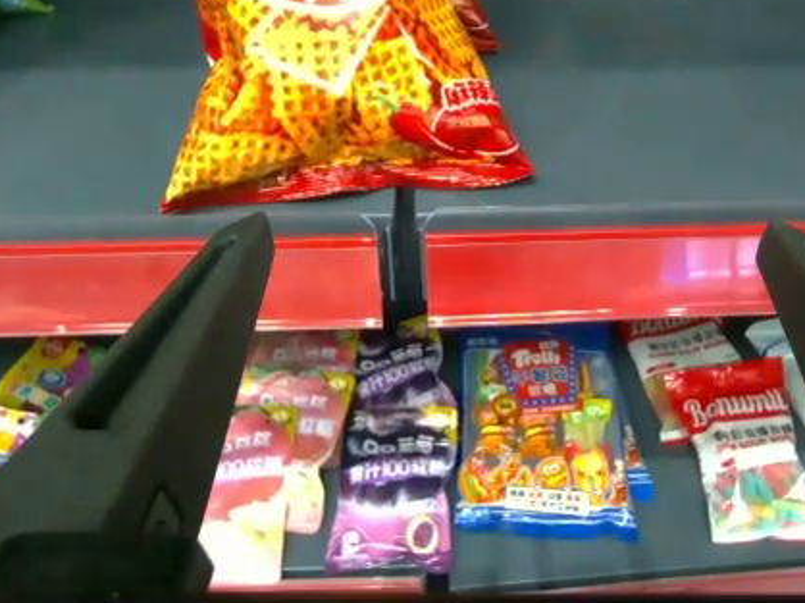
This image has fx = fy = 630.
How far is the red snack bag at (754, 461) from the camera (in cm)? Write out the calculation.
Actual size ≈ 17.1 cm
Edges: (725, 365), (778, 538)
Size in pixels = sqrt((778 - 725)^2 + (538 - 365)^2) = 181 px
Depth = focal length * actual size / size in pixels = 630 * 17.1 / 181 = 59.5 cm
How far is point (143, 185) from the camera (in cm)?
27.7
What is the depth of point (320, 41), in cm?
23.3
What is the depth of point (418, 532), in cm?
55.2
